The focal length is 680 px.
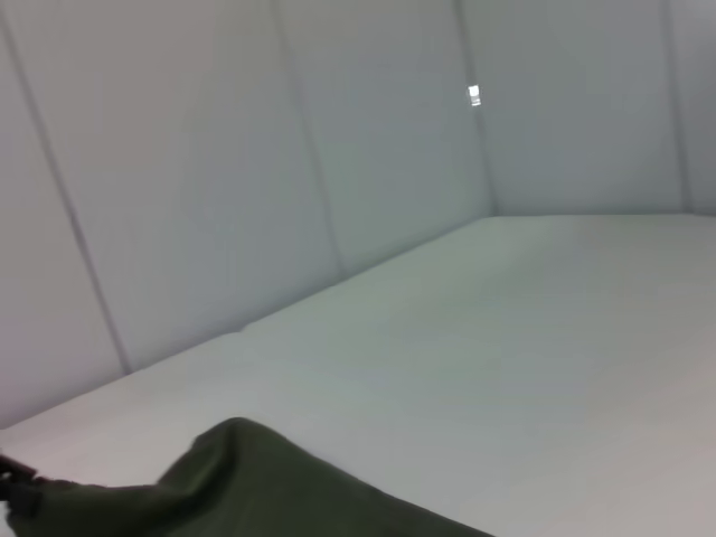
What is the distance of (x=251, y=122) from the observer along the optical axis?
3.167 feet

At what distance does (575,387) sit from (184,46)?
65.1 centimetres

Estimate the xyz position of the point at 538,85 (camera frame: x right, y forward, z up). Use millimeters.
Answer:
(295, 1155, 314)

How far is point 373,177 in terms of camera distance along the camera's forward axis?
1.121 meters

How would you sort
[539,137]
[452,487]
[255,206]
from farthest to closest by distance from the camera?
[539,137], [255,206], [452,487]

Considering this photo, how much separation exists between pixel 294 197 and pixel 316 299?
6.23 inches

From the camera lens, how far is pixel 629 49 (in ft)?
3.347

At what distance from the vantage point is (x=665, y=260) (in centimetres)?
86.4

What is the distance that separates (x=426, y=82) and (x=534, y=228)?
0.314m

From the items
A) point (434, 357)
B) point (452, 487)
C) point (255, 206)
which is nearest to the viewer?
point (452, 487)

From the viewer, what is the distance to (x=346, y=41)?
3.486 ft

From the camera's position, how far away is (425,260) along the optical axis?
1111 mm

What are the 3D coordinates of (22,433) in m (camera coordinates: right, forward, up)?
(-0.386, 0.773, -0.184)

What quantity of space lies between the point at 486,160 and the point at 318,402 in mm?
754

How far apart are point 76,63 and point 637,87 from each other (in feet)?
2.574

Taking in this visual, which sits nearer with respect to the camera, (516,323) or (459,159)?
(516,323)

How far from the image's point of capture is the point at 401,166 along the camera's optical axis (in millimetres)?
1159

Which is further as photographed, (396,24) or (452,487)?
(396,24)

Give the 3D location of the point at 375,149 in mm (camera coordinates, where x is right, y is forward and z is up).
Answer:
(18, 1119, 201)

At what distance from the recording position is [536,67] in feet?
3.753

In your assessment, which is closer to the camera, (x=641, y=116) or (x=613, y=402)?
(x=613, y=402)

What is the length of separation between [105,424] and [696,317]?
24.73 inches

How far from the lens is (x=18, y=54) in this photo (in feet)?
2.531
